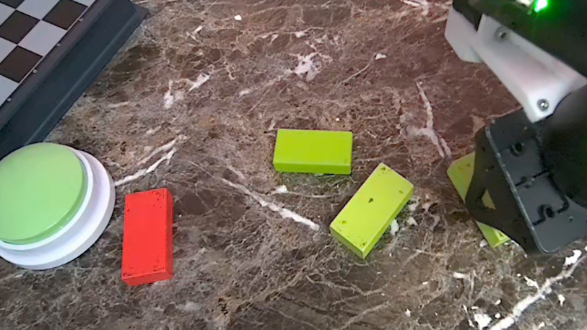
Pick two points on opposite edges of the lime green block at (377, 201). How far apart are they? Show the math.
Physical span ~ 6.2 cm
Opposite edges: (344, 245), (399, 174)
Span in the image = sqrt((399 - 344)**2 + (245 - 174)**2) = 90 px
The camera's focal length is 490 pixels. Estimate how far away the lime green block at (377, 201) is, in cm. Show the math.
Depth = focal length * physical span / span in the image = 490 * 6.2 / 90 = 33.8 cm
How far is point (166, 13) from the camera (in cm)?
44.6
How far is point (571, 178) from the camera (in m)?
0.22
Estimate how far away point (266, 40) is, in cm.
42.9
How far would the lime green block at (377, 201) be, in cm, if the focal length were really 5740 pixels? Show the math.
Depth = focal length * physical span / span in the image = 5740 * 6.2 / 90 = 395.4 cm
